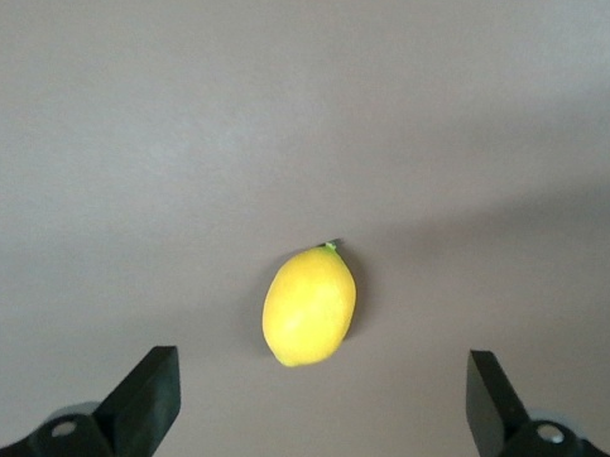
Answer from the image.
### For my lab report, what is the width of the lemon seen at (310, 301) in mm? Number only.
69

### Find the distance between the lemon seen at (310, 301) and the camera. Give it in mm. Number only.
325

